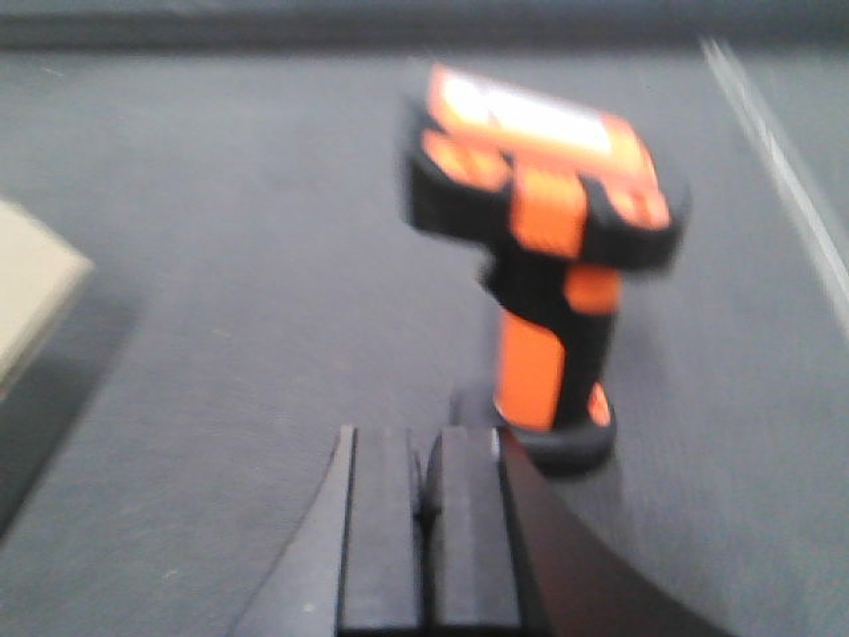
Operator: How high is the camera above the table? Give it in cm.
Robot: It's 27.9 centimetres up.
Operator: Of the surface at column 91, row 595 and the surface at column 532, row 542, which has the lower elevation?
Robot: It's the surface at column 91, row 595.
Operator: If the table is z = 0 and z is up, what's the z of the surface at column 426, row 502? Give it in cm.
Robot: Its height is 19.2 centimetres.
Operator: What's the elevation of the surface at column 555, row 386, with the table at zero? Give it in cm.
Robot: Its height is 5.8 centimetres.
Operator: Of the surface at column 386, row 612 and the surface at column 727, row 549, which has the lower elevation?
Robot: It's the surface at column 727, row 549.
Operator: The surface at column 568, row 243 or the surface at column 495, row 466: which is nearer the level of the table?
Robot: The surface at column 568, row 243 is lower.
